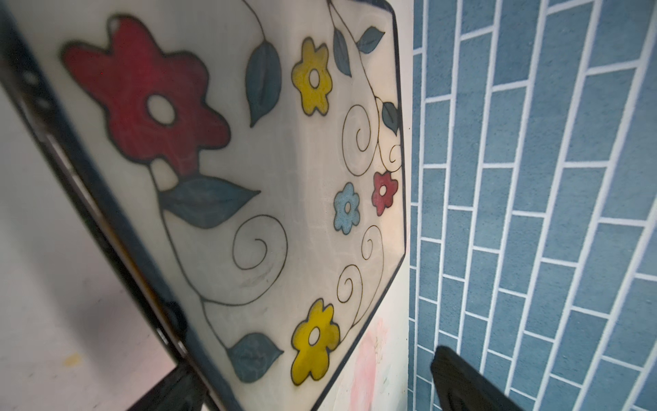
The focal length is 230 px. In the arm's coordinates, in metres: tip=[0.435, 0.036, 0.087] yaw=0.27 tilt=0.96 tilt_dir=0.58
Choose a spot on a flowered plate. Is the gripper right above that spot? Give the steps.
Flowered plate: at (222, 116)
Going straight down, the gripper lands at: (242, 305)
Offset right in the picture: about -0.002 m
Offset up in the picture: about 0.091 m
Picture right, in the arm's axes = (cos(yaw), sin(yaw)) = (cos(0.27), sin(0.27)) = (0.964, 0.267)
Picture up, in the arm's axes = (-sin(yaw), cos(yaw)) = (-0.267, 0.964)
Move = offset right * picture right + offset up * picture up = -0.002 * (0.964, 0.267) + 0.091 * (-0.267, 0.964) = (-0.026, 0.087) m
New position = tip + move = (0.435, 0.036) + (-0.026, 0.087) = (0.409, 0.123) m
Distance to move = sqrt((-0.026)^2 + 0.087^2) = 0.091 m
Lined up (within 0.02 m)? 0.091 >= 0.02, so no
